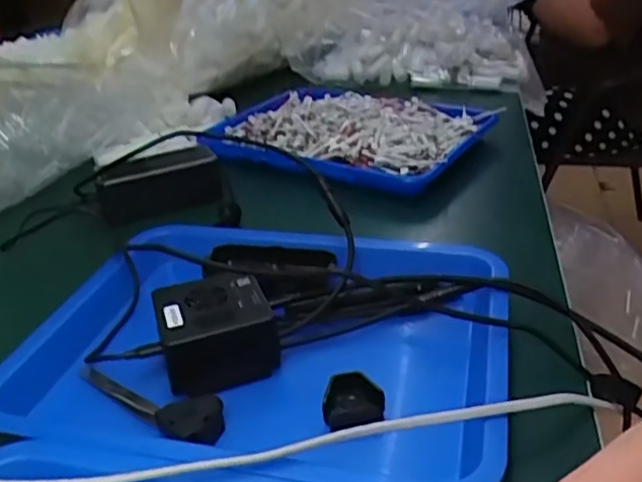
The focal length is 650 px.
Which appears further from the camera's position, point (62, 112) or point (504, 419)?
point (62, 112)

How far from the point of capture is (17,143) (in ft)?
2.268

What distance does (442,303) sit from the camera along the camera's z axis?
1.630ft

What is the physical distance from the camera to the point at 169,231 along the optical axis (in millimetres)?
579

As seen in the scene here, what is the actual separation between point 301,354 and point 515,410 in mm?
160

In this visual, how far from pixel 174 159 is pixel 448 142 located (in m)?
0.311

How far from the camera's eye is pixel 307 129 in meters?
0.764

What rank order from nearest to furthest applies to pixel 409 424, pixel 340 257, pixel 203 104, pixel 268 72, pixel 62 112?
pixel 409 424 → pixel 340 257 → pixel 62 112 → pixel 203 104 → pixel 268 72

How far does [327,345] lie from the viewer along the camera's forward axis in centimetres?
47.8

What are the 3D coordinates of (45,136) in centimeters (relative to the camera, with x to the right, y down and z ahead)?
(-31.3, -11.9, 73.1)

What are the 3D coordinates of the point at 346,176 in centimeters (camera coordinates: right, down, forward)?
(2.8, -7.1, 70.8)

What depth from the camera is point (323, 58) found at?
3.342 feet

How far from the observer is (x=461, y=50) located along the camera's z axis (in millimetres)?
1080

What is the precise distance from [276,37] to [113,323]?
617 mm

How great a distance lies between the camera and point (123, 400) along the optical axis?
1.413ft

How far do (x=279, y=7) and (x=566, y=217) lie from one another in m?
0.881

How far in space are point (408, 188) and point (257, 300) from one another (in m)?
0.301

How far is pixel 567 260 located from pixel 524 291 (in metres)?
1.069

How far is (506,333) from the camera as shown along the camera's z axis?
0.431m

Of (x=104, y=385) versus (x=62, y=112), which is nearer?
(x=104, y=385)

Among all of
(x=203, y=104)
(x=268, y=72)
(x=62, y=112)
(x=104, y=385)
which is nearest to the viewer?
(x=104, y=385)

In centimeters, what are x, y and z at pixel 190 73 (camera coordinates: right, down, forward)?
(-18.7, -24.1, 92.7)
